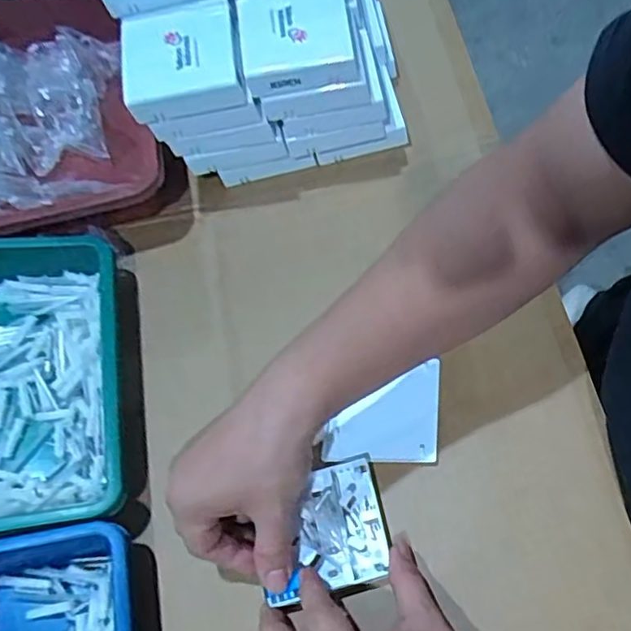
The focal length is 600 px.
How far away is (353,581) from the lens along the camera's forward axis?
1.263 ft

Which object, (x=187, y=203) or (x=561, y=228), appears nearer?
(x=561, y=228)

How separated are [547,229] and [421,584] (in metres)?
0.236

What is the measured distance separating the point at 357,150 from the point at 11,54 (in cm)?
33.0

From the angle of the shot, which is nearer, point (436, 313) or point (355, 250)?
point (436, 313)

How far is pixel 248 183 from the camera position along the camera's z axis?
61.1 centimetres

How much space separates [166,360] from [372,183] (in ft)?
0.792

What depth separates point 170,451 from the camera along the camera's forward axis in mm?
517

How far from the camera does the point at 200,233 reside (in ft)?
1.946

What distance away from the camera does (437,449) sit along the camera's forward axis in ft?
1.403

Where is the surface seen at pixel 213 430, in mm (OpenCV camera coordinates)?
(-56, 72, 376)

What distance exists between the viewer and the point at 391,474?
1.401 feet

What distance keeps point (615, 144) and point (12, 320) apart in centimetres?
46.8

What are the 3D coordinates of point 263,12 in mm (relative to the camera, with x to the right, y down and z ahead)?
(-28, -234, 558)

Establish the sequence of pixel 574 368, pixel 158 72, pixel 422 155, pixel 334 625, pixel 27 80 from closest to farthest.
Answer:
1. pixel 334 625
2. pixel 574 368
3. pixel 158 72
4. pixel 422 155
5. pixel 27 80

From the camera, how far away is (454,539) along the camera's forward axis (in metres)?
0.393

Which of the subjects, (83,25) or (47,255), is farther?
(83,25)

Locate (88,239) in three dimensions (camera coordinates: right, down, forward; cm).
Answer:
(-16.8, -5.1, 55.3)

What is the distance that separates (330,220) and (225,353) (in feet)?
0.503

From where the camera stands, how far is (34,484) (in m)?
0.468

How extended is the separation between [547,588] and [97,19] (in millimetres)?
685

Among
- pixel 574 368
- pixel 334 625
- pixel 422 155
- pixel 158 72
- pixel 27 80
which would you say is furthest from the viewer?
pixel 27 80

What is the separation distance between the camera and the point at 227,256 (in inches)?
23.06
